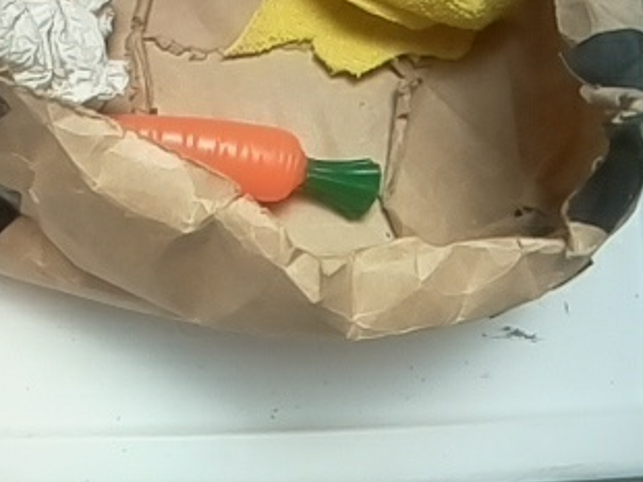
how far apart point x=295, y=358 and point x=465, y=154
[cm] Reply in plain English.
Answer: The vector from point x=295, y=358 to point x=465, y=154 has a length of 11.3cm.
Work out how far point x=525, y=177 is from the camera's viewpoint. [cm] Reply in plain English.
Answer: From the lens, point x=525, y=177 is about 30.9cm away.
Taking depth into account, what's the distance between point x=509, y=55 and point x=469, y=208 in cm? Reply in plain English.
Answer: The real-world distance between point x=509, y=55 and point x=469, y=208 is approximately 6.6cm.
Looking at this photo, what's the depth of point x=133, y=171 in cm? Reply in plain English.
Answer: From the look of it, point x=133, y=171 is 18.2cm from the camera.
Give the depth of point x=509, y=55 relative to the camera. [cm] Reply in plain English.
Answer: Measured from the camera, point x=509, y=55 is 31.7cm away.
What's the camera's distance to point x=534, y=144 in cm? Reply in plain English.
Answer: The camera is separated from point x=534, y=144 by 30.7cm.
